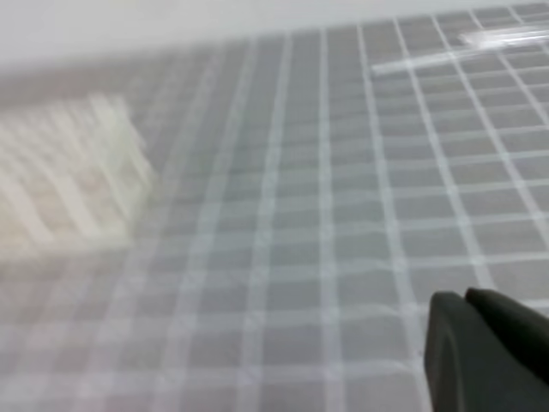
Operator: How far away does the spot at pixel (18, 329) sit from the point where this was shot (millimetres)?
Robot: 397 mm or so.
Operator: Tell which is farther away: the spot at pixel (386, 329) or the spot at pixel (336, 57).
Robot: Farther: the spot at pixel (336, 57)
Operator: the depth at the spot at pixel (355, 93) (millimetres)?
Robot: 607 mm from the camera.
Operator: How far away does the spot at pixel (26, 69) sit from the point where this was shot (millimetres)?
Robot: It's roughly 771 mm from the lens.
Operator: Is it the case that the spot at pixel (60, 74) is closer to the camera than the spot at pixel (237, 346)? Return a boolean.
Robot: False
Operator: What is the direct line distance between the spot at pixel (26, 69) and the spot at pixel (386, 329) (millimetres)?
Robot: I get 683 mm.
